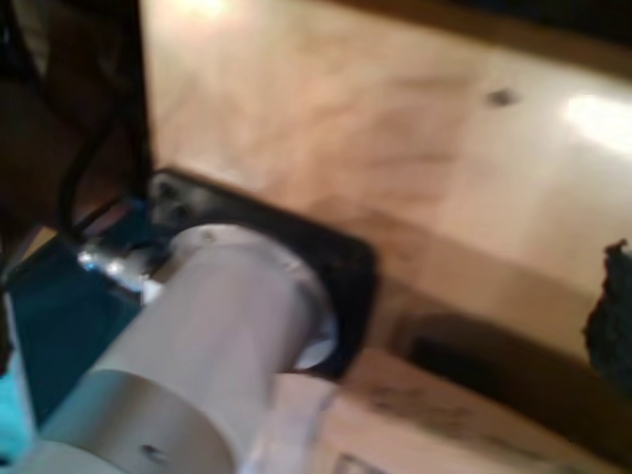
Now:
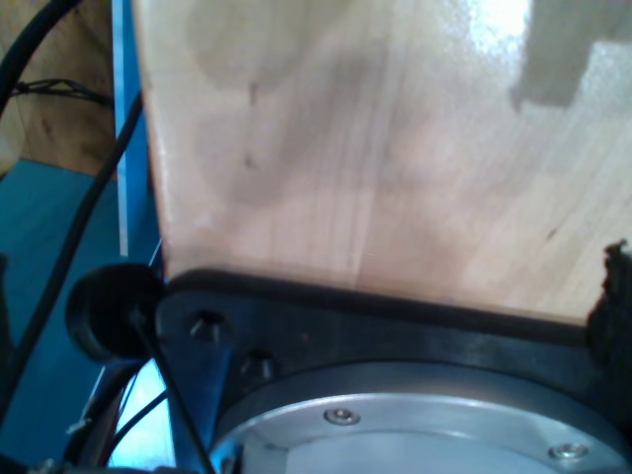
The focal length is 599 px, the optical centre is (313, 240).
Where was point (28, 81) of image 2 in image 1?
hidden
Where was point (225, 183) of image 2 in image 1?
[179, 130]
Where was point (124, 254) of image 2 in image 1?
hidden
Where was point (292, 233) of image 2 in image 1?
[201, 153]
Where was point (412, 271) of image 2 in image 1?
[241, 176]
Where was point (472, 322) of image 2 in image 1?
[263, 202]
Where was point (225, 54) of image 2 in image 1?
[179, 87]
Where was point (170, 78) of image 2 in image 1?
[164, 91]
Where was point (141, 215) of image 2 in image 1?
hidden
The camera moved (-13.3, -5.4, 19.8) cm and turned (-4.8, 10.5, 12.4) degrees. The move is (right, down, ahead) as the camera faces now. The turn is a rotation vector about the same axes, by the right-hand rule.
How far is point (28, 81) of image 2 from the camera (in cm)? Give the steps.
Same point in image 1: hidden, so can't triangulate
Estimated depth ~ 111.7 cm
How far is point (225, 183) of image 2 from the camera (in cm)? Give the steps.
Same point in image 1: (179, 130)
Lens distortion: small
Corrected for the turn = (179, 130) rotated by (4.8, -10.5, -12.4) degrees = (26, 115)
Disparity in x = 26 - 225 = -199 px
Pixels from centre = 26 - 313 = -287 px
Depth = (focal length * move right - pixels from centre * move ahead) / disparity = (599 * (-13.3) - (-287) * 19.8) / (-199) = (-7966.7 - (-5682.6)) / (-199) = -2284.1 / (-199) = 11.5 cm
